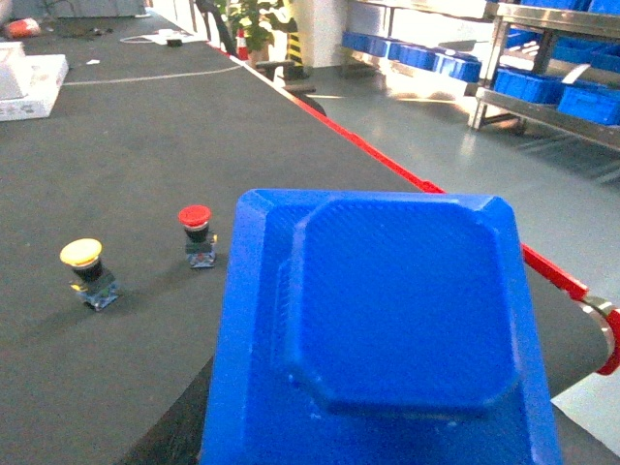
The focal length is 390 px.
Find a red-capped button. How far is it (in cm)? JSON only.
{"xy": [195, 215], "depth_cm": 47.9}
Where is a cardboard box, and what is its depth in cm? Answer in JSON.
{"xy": [50, 68], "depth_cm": 119.8}
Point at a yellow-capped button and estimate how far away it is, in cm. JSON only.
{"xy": [80, 252], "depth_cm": 41.5}
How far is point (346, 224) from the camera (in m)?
0.065
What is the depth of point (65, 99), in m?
1.100
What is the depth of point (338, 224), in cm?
6.5
